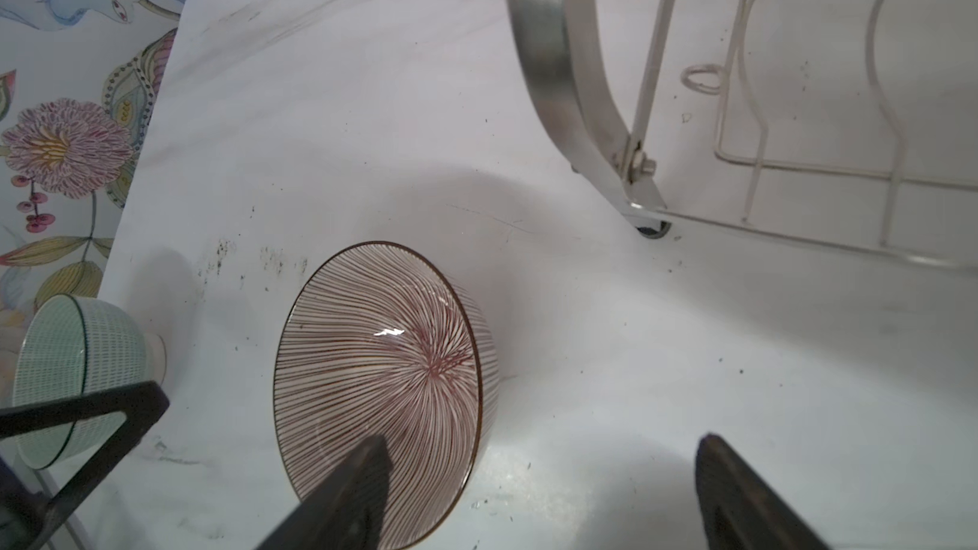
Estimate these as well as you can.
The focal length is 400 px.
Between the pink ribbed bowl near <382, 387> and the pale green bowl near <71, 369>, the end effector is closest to the pink ribbed bowl.
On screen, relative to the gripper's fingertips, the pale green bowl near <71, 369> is higher.
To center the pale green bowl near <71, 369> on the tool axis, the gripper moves 30.8 cm left and 11.1 cm down.
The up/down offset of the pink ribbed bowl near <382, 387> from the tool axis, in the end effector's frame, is 8.1 cm down.
